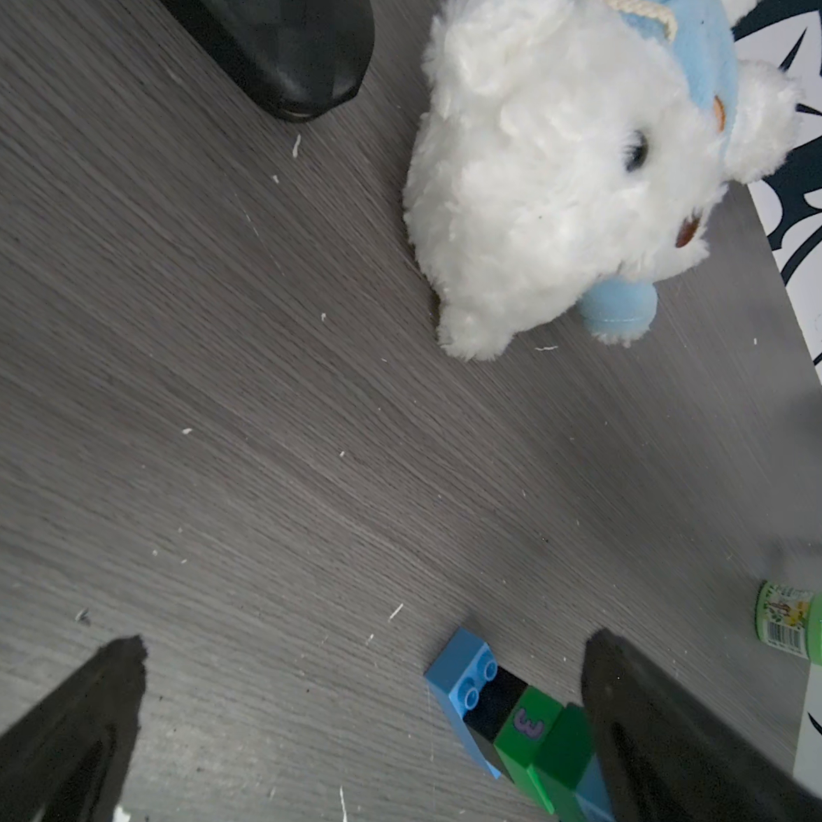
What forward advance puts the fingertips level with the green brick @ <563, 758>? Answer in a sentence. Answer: Counting only the direction the gripper points, the green brick @ <563, 758> is ahead of the jaw tips by 4.7 cm.
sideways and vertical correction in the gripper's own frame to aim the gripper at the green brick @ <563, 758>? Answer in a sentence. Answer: To line the gripper up with the green brick @ <563, 758> in its own frame, it should move 8.4 cm right and 12.1 cm down.
